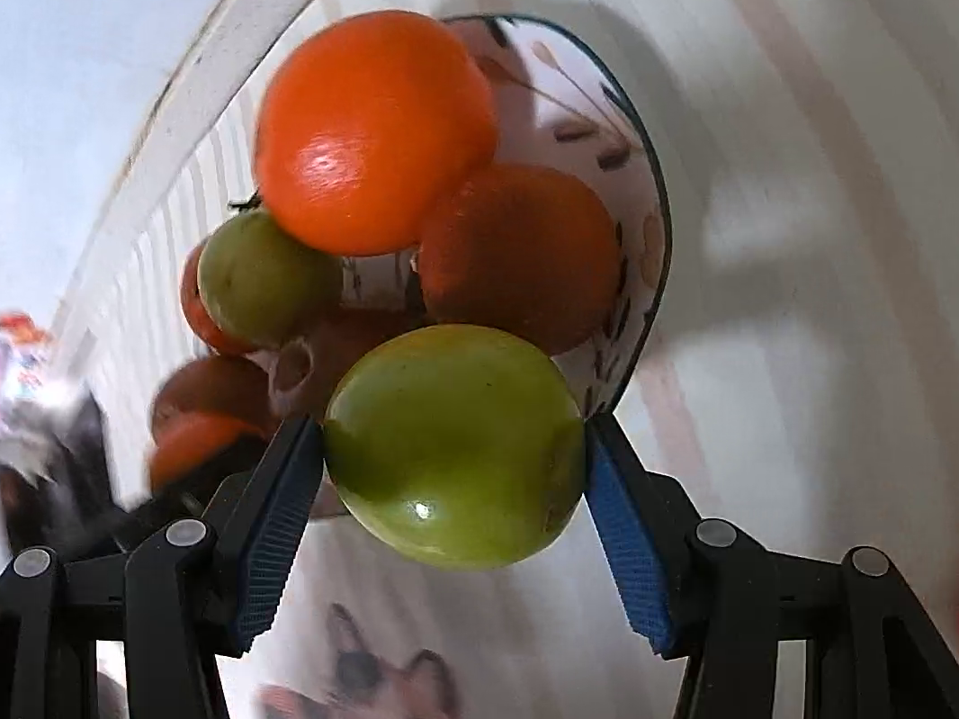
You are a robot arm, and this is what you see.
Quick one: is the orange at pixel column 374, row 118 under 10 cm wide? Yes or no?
yes
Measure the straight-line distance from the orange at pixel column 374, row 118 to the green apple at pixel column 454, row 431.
approximately 9.1 cm
